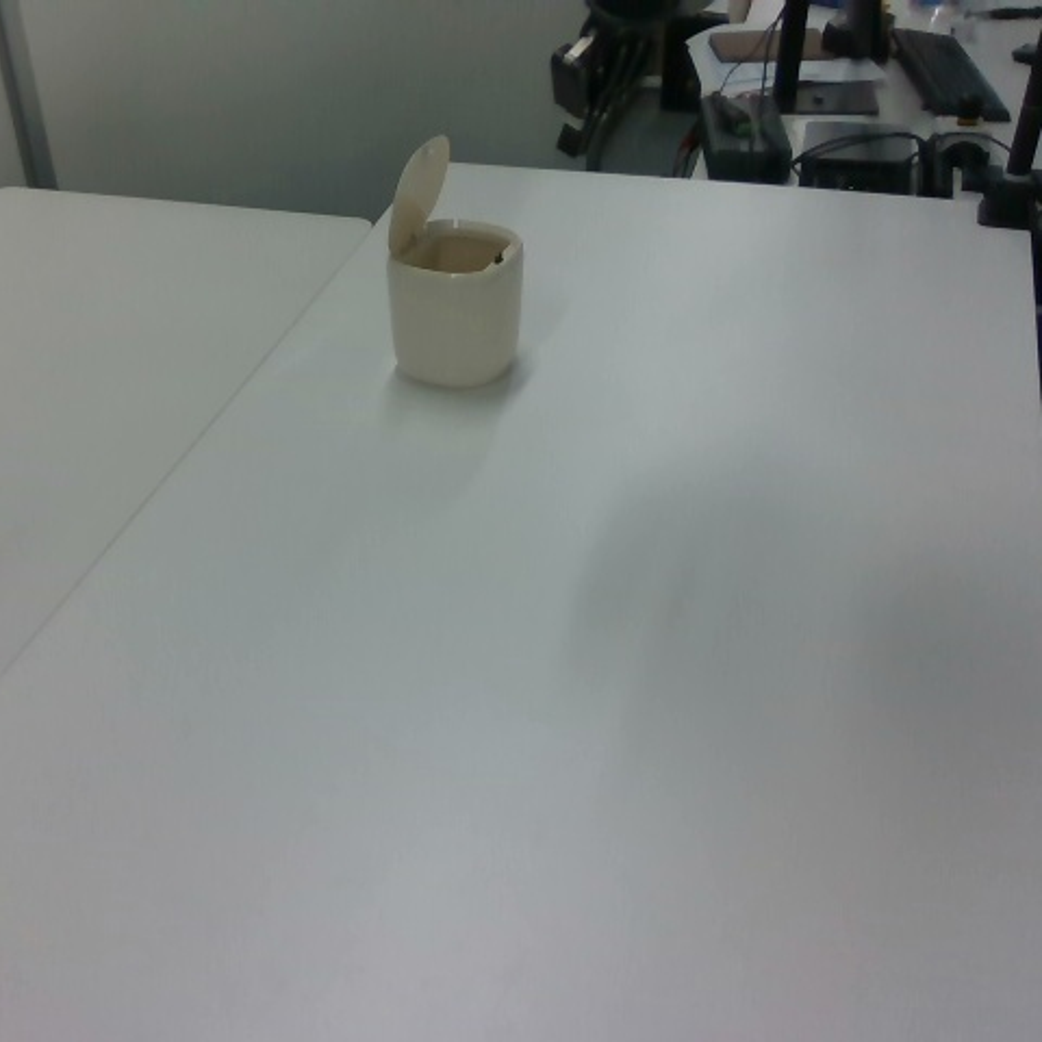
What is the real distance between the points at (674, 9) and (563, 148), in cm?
14.1
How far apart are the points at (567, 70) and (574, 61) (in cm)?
0.9
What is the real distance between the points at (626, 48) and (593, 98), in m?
0.046
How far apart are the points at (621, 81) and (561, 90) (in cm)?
5.7
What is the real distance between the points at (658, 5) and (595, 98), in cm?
9.0
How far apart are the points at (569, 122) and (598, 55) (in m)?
0.071
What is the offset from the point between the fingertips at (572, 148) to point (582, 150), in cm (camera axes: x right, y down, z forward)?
0.9, 0.2, -0.1
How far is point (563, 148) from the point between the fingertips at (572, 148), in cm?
1.7
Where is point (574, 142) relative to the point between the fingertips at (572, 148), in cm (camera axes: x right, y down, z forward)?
-0.2, 0.0, -2.1
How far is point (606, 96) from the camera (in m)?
1.081
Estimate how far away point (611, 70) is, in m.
1.041
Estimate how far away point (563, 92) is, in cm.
105.9
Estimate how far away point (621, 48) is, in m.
1.027
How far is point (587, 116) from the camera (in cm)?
107.2
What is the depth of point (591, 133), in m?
1.103
